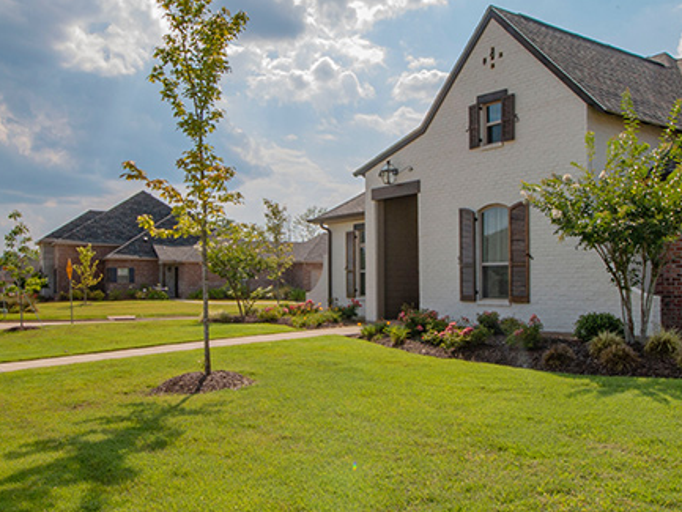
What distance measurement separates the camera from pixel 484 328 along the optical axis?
457 inches

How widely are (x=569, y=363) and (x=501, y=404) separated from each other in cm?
305

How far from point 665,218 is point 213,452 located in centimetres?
762

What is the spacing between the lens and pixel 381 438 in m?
5.55

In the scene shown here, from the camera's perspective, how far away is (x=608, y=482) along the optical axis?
4319 millimetres

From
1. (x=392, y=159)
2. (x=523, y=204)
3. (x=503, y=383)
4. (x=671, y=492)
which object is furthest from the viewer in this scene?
(x=392, y=159)

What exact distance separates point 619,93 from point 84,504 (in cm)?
1245

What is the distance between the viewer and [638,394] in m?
7.12

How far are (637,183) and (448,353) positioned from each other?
4380 mm

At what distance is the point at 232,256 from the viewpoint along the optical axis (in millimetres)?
20667

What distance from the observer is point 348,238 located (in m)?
20.7

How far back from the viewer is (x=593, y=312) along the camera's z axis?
1130 centimetres

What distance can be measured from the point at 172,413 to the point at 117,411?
703mm

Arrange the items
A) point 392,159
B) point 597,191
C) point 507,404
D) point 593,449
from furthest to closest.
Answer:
point 392,159, point 597,191, point 507,404, point 593,449

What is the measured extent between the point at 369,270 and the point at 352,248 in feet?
11.6

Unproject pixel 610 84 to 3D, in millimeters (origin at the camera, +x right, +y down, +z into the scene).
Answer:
(5736, -3657, 12817)

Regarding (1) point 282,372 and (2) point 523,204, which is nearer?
(1) point 282,372

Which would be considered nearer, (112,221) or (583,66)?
(583,66)

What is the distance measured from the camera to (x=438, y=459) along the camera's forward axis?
4934mm

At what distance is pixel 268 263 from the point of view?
21929 mm

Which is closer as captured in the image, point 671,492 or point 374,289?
point 671,492

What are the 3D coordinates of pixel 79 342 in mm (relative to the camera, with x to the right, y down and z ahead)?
(-5979, 1973, 14289)

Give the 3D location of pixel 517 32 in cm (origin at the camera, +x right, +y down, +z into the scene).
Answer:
(372, -471, 1270)
